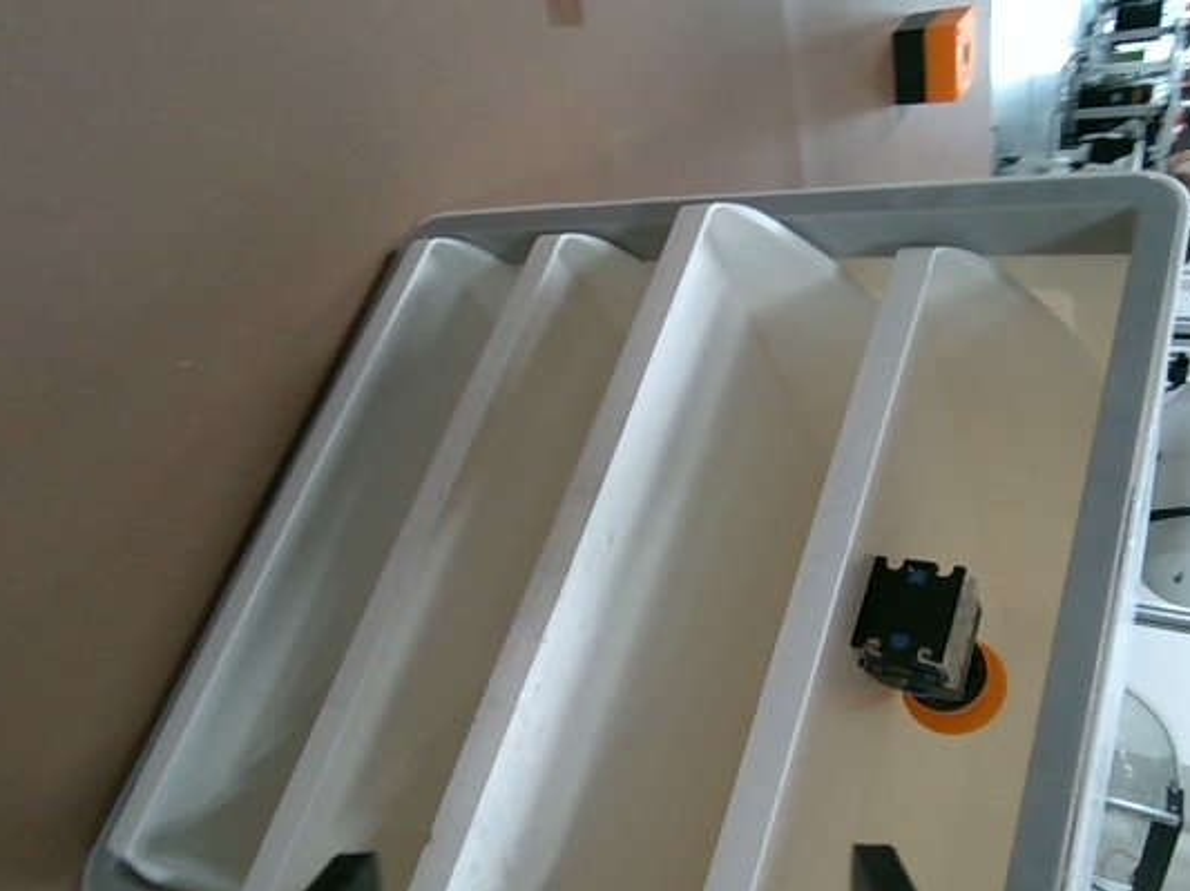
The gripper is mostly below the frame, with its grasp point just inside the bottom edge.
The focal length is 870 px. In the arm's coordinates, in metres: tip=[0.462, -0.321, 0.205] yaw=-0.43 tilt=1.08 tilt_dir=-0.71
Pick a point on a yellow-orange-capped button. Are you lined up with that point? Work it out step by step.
Yellow-orange-capped button: at (985, 706)
Going straight down, the gripper lands at: (38, 649)
Offset right in the image ≈ 0.170 m
Offset up in the image ≈ -0.040 m
Image right, in the arm's axes = (cos(yaw), sin(yaw)) = (cos(-0.43), sin(-0.43)) = (0.909, -0.417)
Image up, in the arm's axes = (-sin(yaw), cos(yaw)) = (0.417, 0.909)
Move = offset right · image right + offset up · image up = 0.170 · (0.909, -0.417) + (-0.040) · (0.417, 0.909) = (0.138, -0.107) m
New position = tip + move = (0.462, -0.321) + (0.138, -0.107) = (0.600, -0.428) m
Distance to move = √(0.138² + (-0.107)²) = 0.175 m
Lined up (within 0.02 m)? 0.175 ≥ 0.02, so no
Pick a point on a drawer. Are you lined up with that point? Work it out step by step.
Drawer: at (1003, 425)
Going straight down, the gripper lands at: (38, 649)
Offset right in the image ≈ 0.213 m
Offset up in the image ≈ 0.051 m
Image right, in the arm's axes = (cos(yaw), sin(yaw)) = (cos(-0.43), sin(-0.43)) = (0.909, -0.417)
Image up, in the arm's axes = (-sin(yaw), cos(yaw)) = (0.417, 0.909)
Move = offset right · image right + offset up · image up = 0.213 · (0.909, -0.417) + 0.051 · (0.417, 0.909) = (0.215, -0.042) m
New position = tip + move = (0.462, -0.321) + (0.215, -0.042) = (0.677, -0.363) m
Distance to move = √(0.215² + (-0.042)²) = 0.219 m
Lined up (within 0.02 m)? 0.219 ≥ 0.02, so no
